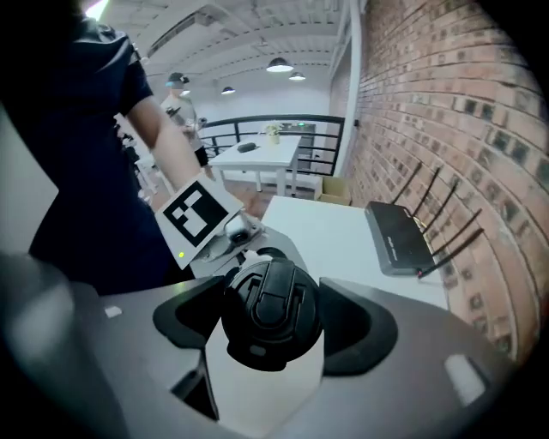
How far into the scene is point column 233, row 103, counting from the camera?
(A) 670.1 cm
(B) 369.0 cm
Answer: (B)
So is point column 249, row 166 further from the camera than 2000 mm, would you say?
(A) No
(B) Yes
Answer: (A)
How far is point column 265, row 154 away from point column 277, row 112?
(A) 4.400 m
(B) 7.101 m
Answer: (A)
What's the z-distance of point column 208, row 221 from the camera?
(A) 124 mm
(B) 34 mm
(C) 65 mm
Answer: (A)
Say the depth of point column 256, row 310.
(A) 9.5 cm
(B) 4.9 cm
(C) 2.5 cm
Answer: (A)
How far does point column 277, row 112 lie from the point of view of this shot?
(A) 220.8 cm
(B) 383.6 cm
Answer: (B)
